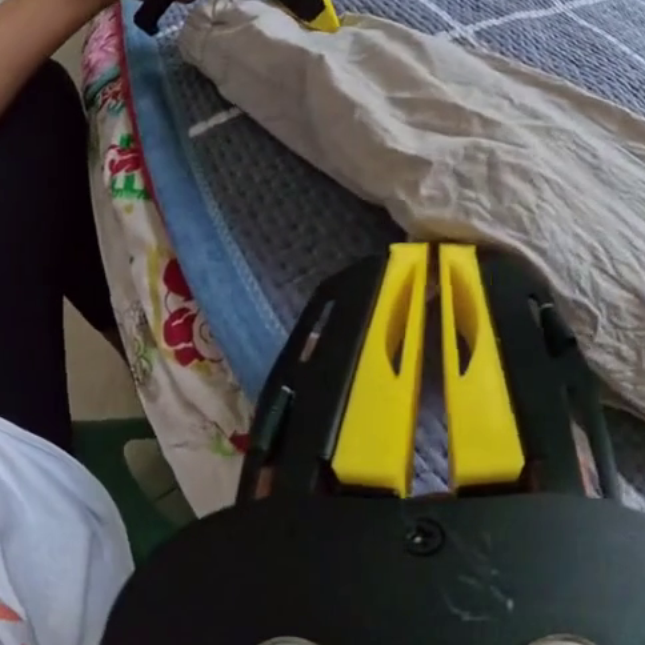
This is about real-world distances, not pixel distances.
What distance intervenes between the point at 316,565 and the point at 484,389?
45mm

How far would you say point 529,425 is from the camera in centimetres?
6.2

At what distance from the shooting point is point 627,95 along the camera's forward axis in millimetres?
201

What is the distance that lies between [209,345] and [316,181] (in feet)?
0.368

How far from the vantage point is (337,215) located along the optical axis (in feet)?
0.684

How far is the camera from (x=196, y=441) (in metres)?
0.211

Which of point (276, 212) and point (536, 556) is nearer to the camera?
point (536, 556)

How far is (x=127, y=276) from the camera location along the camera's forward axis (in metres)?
0.248

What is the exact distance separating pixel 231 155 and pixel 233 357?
0.436 ft

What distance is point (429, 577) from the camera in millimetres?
46

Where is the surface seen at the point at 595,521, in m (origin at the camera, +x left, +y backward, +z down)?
(-0.037, -0.042, 0.032)

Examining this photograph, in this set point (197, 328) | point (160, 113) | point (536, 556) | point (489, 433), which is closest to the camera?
point (536, 556)

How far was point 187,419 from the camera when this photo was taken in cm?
21.4

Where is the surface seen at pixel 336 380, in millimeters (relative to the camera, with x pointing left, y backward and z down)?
(-3, -81, 12)

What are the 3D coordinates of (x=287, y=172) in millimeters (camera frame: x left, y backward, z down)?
(25, -224, -90)

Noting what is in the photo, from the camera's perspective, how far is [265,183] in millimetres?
225

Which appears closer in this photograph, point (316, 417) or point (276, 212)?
point (316, 417)

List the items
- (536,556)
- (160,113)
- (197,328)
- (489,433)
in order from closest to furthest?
1. (536,556)
2. (489,433)
3. (197,328)
4. (160,113)

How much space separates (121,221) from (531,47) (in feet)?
1.195

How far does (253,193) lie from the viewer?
0.224 meters

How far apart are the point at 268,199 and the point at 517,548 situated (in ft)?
0.701

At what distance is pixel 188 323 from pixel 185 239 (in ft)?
0.159

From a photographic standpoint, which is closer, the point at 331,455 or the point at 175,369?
the point at 331,455
